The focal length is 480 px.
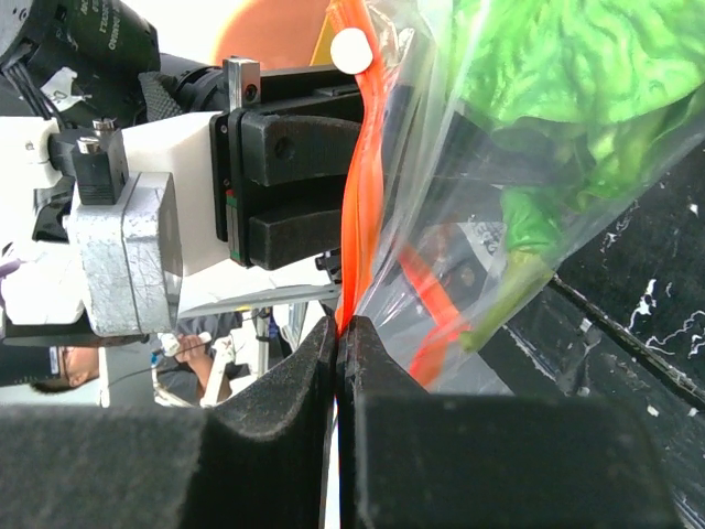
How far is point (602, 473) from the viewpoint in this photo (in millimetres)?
30

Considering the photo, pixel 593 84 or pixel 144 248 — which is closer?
pixel 144 248

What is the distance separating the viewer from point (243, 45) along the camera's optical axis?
0.354 metres

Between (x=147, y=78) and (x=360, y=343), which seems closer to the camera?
(x=360, y=343)

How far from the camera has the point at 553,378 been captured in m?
0.401

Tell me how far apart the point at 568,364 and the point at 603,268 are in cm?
9.0

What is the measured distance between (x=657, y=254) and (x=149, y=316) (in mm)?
306

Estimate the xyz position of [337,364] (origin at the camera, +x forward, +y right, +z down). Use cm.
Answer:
(11.8, -0.4, 2.5)

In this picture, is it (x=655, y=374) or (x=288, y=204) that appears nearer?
(x=288, y=204)

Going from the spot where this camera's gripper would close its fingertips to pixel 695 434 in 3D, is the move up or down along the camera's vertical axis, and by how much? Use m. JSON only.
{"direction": "down", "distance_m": 0.090}

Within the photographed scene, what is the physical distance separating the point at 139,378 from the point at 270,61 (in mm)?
860

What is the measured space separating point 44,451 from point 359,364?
71mm

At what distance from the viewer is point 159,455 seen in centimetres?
3.2

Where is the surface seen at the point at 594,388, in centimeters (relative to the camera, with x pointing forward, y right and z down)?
(36.4, 18.9, 9.7)

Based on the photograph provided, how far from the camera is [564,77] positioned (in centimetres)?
17.1

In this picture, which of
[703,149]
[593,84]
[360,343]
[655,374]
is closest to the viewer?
[360,343]

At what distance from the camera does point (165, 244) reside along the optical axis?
5.73 inches

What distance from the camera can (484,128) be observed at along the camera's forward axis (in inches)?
6.66

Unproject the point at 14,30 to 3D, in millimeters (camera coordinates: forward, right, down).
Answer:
(165, -115, -80)

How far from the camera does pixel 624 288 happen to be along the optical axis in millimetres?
331

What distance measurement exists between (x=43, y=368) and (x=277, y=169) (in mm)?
935

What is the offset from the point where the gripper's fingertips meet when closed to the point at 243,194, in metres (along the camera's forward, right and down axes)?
(0.023, -0.035, -0.044)

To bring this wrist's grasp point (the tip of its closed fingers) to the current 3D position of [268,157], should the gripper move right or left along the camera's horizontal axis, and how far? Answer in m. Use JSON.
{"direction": "left", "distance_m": 0.024}

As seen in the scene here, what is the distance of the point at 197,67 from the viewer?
0.225m

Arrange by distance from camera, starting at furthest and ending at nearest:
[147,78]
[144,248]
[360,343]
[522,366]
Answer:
1. [522,366]
2. [147,78]
3. [144,248]
4. [360,343]

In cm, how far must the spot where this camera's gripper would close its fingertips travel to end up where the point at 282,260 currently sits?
4.5

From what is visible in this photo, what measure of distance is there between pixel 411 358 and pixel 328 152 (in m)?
0.078
